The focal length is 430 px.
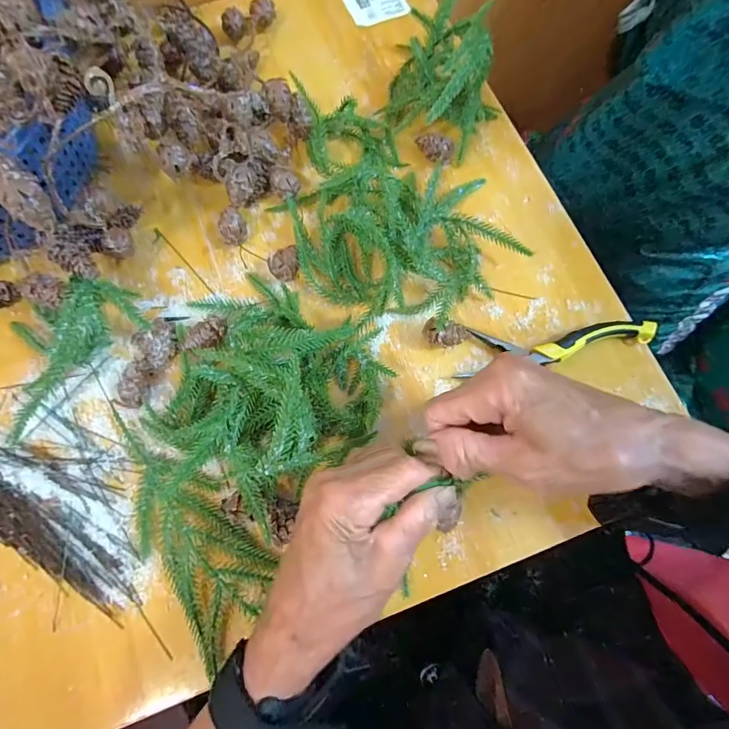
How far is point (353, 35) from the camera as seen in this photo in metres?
0.43

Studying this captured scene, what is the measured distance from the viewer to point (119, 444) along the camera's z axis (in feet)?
1.03

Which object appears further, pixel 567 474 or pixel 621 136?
pixel 621 136

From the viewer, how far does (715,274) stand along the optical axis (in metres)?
0.52

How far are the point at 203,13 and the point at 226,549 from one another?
1.694 feet

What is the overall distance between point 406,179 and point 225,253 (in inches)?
6.80

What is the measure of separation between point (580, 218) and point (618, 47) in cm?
34.5

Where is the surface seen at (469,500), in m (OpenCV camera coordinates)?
(0.074, 0.096, 0.302)

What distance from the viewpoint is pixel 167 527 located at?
29.1 cm

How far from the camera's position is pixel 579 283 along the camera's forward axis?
1.151 ft

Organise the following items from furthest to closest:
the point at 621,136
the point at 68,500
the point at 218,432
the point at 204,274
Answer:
the point at 621,136 → the point at 204,274 → the point at 68,500 → the point at 218,432

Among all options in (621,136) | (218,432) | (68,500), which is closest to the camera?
(218,432)

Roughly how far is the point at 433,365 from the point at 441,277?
2.68 inches

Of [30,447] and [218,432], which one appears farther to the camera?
[30,447]

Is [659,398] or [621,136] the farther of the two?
[621,136]

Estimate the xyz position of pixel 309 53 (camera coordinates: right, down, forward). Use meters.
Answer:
(-0.055, -0.314, 0.431)

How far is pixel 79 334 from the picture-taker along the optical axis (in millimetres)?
297

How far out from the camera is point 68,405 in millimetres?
324

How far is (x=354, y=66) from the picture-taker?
0.42 meters

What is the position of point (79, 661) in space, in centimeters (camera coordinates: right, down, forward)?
(-18.5, 19.3, 27.7)

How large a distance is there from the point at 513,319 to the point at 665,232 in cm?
27.5

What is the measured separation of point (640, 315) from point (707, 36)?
32.5cm

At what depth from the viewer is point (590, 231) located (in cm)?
54.0
